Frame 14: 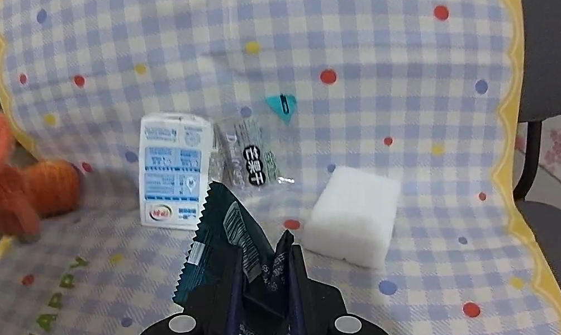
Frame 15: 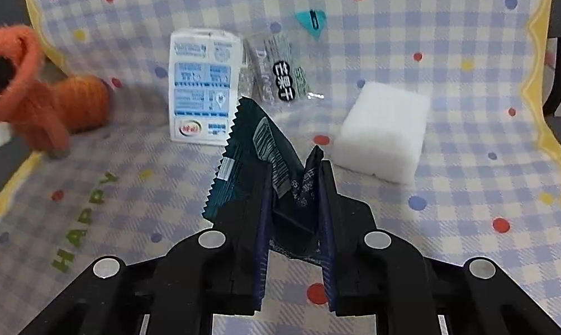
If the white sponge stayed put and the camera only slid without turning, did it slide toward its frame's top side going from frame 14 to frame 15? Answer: no
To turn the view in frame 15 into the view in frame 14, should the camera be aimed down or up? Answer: up
